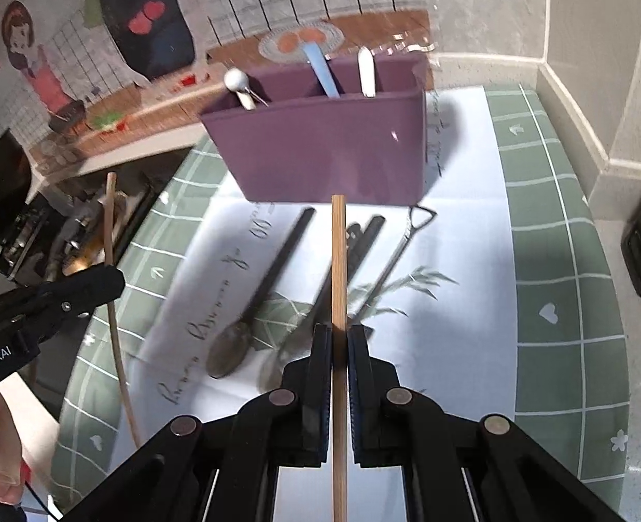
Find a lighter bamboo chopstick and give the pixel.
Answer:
[337, 252]

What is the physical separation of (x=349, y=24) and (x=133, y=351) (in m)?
0.43

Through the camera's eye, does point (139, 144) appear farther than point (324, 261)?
Yes

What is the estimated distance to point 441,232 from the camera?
0.793 feet

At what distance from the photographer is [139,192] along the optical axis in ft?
1.26

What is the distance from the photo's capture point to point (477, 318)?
0.20 meters

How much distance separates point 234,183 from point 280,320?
18.4 cm

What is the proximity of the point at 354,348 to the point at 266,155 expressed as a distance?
202mm

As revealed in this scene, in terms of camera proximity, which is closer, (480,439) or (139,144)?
(480,439)

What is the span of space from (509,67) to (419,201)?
9.18 inches

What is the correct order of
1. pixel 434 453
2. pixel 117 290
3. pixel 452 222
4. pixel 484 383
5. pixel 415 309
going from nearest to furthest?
pixel 434 453, pixel 117 290, pixel 484 383, pixel 415 309, pixel 452 222

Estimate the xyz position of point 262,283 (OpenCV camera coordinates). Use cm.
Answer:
(-4.9, 1.9, 26.4)

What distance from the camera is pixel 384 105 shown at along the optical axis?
189 millimetres

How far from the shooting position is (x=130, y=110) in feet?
1.62

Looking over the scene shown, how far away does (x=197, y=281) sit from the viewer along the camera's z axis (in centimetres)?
28.5

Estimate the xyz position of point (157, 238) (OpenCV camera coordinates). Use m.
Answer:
(-0.183, -0.024, 0.324)

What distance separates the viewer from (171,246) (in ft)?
1.04

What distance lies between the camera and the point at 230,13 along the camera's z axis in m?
0.32
